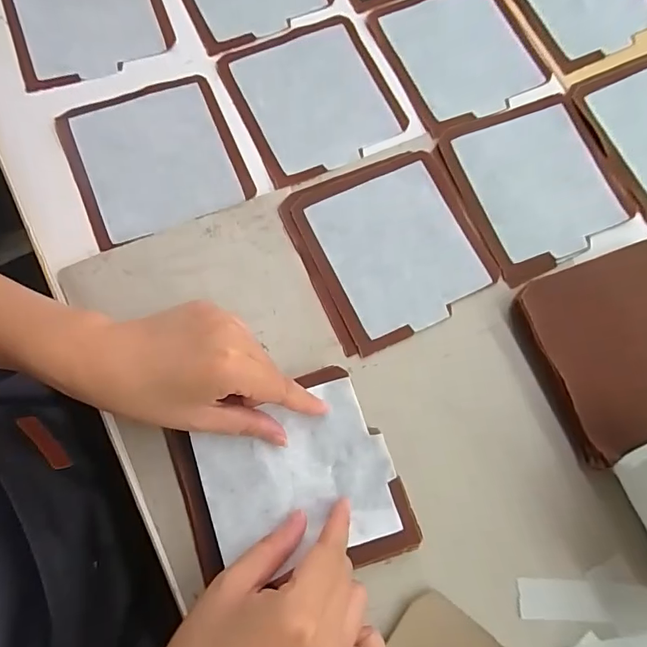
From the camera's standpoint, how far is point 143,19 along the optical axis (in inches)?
15.24

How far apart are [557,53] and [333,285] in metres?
0.286

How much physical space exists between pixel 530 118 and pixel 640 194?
0.108m

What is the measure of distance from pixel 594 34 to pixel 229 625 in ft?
1.732

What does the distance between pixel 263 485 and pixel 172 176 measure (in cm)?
24.5

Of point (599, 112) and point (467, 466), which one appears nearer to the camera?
point (467, 466)

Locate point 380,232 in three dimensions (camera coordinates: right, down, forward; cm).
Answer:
(4.3, -7.0, 36.3)

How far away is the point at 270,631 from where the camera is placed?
209mm

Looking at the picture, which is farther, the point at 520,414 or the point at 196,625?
the point at 520,414

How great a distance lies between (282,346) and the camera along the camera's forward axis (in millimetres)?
334

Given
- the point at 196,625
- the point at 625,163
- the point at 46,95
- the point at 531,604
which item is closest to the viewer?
the point at 196,625

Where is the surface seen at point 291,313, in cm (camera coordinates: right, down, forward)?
(-2.5, -0.7, 34.0)

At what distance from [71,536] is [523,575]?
1.108 ft

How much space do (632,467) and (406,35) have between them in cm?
38.3

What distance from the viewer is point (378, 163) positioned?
379 millimetres

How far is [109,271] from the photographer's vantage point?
32.4 centimetres

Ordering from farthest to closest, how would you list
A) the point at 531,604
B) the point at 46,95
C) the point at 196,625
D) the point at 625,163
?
1. the point at 625,163
2. the point at 46,95
3. the point at 531,604
4. the point at 196,625

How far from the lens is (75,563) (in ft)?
1.098

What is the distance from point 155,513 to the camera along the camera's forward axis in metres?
0.293

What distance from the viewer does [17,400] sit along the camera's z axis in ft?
1.367

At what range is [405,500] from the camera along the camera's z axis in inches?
11.85

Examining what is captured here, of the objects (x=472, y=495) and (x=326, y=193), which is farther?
(x=326, y=193)

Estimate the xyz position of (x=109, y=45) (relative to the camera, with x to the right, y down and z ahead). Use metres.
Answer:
(-0.180, -0.231, 0.380)
